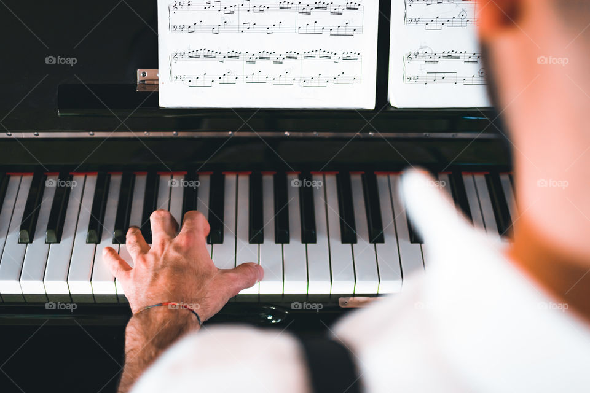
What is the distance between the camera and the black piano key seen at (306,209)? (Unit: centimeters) ~56.4 cm
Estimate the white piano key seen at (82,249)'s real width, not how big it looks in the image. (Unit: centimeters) ~2.0 cm
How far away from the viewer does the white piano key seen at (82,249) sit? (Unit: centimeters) ~54.0 cm
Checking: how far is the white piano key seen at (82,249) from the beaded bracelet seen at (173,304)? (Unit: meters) ~0.118 m
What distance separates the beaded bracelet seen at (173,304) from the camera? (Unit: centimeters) ~49.5 cm
